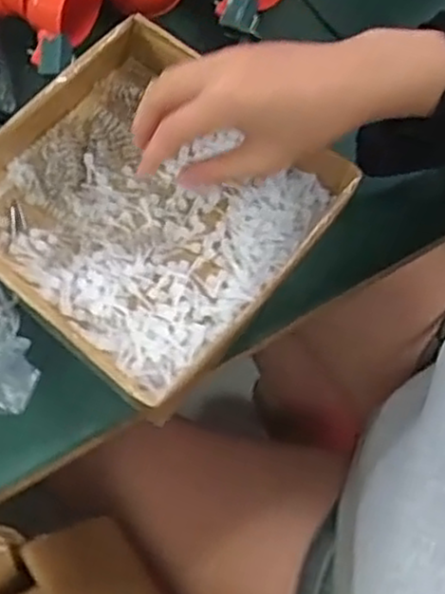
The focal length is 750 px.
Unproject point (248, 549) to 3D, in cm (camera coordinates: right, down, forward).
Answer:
(1.6, 18.9, 62.1)

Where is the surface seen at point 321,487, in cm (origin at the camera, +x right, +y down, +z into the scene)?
(7.4, 14.5, 63.6)

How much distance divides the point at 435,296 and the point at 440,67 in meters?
0.329

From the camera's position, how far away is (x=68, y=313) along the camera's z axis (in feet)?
1.445

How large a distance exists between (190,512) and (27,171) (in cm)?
31.0

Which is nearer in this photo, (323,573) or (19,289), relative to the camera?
(19,289)

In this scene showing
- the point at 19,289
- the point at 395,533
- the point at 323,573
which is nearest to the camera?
the point at 395,533

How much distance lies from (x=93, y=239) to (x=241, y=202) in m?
0.096

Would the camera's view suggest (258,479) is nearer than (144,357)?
No

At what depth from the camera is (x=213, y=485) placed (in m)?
0.637

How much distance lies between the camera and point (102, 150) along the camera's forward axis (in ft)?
1.548

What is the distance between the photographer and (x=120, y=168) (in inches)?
18.79

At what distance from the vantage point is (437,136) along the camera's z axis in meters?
0.436

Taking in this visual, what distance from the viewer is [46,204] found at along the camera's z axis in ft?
1.524

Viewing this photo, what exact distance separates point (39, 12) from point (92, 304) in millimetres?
214

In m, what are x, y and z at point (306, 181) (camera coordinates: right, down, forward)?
(0.053, -0.074, 0.479)

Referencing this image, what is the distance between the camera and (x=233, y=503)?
633 millimetres

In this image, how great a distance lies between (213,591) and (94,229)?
0.310m

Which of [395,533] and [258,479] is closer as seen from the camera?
[395,533]

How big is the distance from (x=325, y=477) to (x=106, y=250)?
29.1cm

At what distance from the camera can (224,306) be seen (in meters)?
0.447

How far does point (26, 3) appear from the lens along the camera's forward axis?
1.594 ft

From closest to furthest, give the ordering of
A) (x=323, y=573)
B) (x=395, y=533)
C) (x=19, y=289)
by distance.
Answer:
(x=395, y=533), (x=19, y=289), (x=323, y=573)
